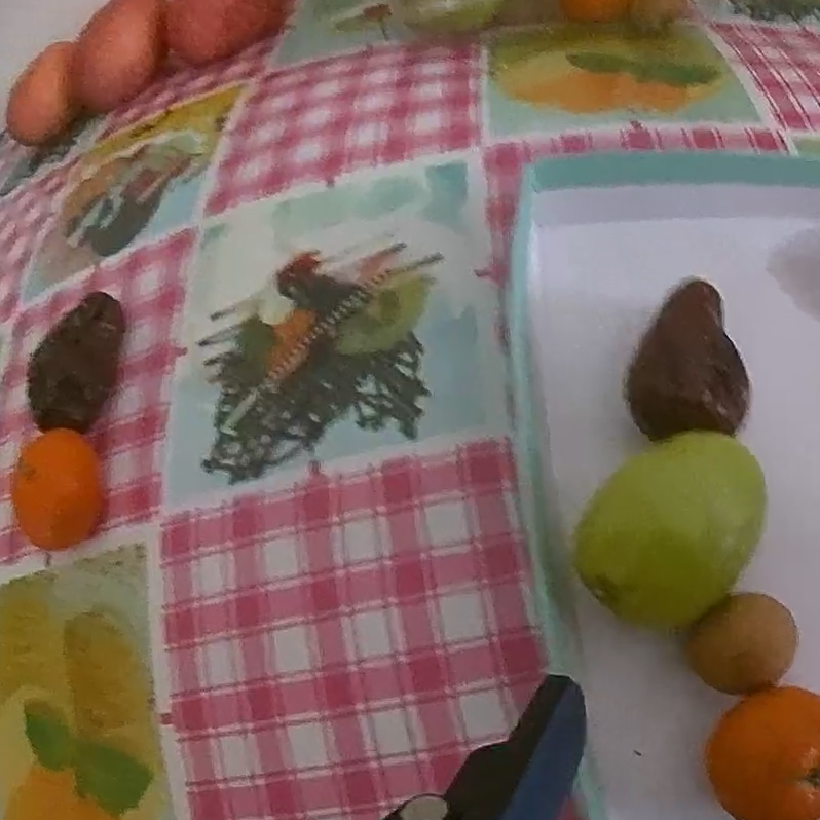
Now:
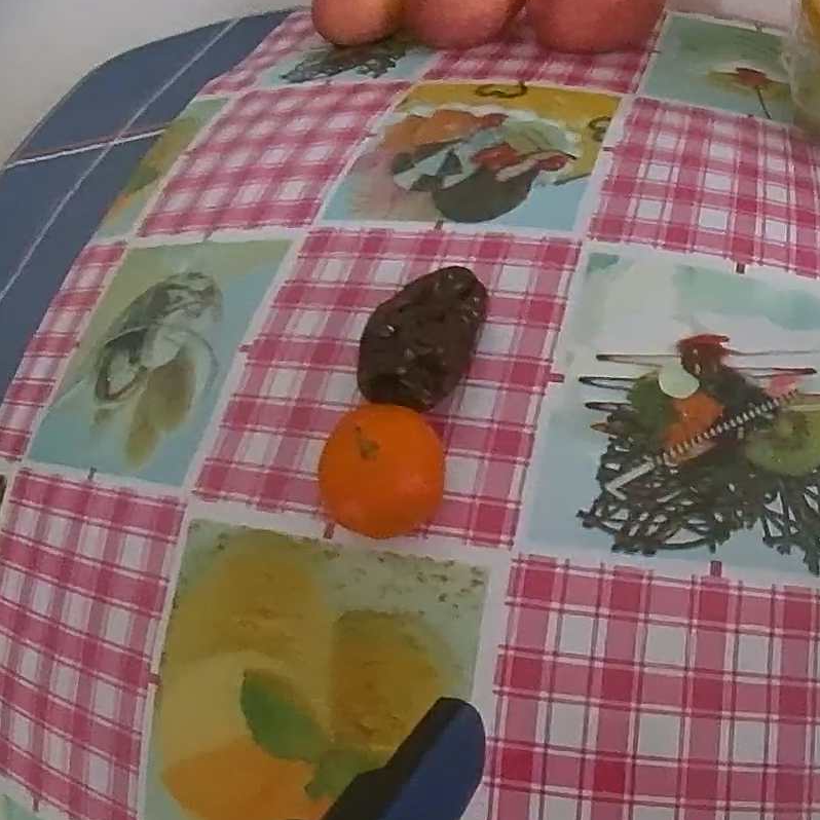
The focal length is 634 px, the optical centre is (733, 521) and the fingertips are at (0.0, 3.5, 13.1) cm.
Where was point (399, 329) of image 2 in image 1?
[43, 367]
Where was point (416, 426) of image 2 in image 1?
[68, 441]
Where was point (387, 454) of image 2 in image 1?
[44, 474]
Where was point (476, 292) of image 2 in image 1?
[109, 308]
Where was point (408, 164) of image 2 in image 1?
[76, 225]
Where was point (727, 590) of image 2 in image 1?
[327, 485]
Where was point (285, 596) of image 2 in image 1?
[31, 629]
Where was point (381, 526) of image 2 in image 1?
[67, 537]
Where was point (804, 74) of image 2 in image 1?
out of view
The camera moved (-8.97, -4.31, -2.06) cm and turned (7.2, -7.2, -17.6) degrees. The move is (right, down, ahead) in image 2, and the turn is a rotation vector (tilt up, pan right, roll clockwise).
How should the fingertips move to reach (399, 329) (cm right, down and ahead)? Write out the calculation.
Match in image 1: (43, 367)
Lens distortion: too large to triangulate
Depth by eye ≈ 16.2 cm
Right of the camera ≈ -9.9 cm
Down from the camera ≈ -5.6 cm
From the fingertips = (right, down, depth) - fingertips = (-9.9, -5.6, 16.2) - (0.0, 3.5, 13.1) = (-9.9, -9.1, 3.1) cm
Between the fingers? no
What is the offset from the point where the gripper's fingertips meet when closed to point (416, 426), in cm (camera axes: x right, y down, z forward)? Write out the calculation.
Match in image 1: (68, 441)
Lens distortion: too large to triangulate
Depth by eye ≈ 16.0 cm
Right of the camera ≈ -8.9 cm
Down from the camera ≈ -2.6 cm
From the fingertips = (right, down, depth) - fingertips = (-8.9, -2.6, 16.0) - (0.0, 3.5, 13.1) = (-8.9, -6.1, 2.9) cm
Between the fingers? no
